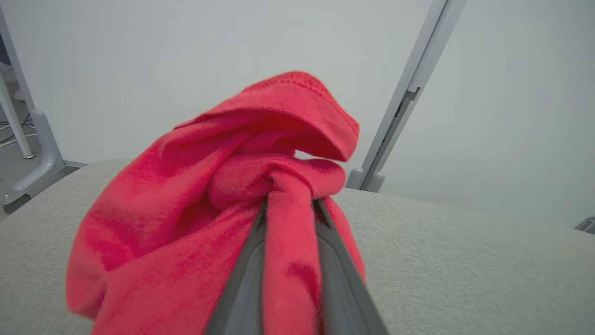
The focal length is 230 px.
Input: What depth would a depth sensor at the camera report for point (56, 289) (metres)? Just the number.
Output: 0.169
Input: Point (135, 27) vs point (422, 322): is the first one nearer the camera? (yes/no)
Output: no
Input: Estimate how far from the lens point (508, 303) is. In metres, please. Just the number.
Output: 0.244
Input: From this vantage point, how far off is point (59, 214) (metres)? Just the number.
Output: 0.232
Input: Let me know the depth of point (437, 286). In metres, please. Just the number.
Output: 0.245
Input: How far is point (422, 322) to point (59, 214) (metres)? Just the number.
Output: 0.378
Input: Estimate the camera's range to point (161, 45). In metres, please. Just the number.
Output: 0.512
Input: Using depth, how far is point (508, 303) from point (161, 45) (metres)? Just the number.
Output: 0.738
